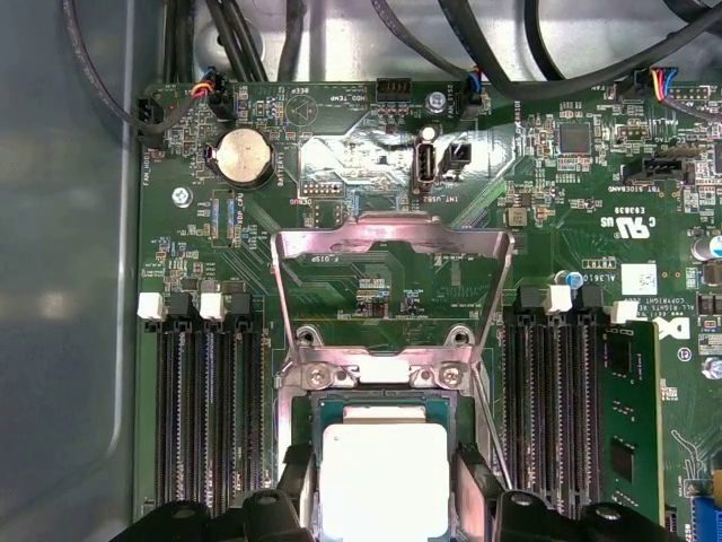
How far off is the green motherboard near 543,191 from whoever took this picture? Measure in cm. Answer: The green motherboard near 543,191 sits about 16.5 centimetres away.
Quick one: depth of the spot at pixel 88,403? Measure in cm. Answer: Roughly 13.9 centimetres from the viewpoint.
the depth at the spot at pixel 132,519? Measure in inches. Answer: The spot at pixel 132,519 sits about 6.4 inches away.
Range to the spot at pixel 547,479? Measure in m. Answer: Its depth is about 0.157 metres.
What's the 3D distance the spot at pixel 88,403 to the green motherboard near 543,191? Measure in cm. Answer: Estimated: 17.1 centimetres.
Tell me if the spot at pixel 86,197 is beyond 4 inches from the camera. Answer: Yes.
